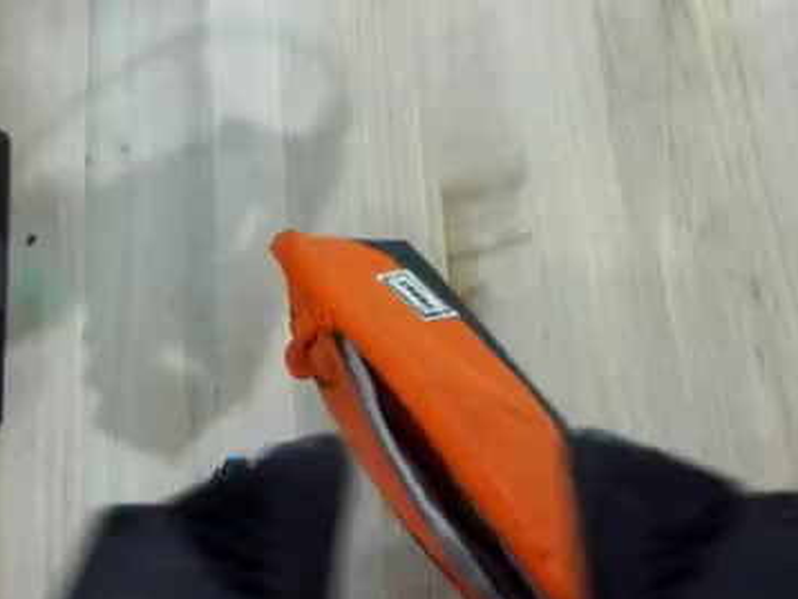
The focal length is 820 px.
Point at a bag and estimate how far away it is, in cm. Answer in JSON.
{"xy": [443, 425], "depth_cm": 30.9}
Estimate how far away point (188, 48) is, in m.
0.504
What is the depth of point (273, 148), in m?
0.471
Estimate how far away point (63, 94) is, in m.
0.529
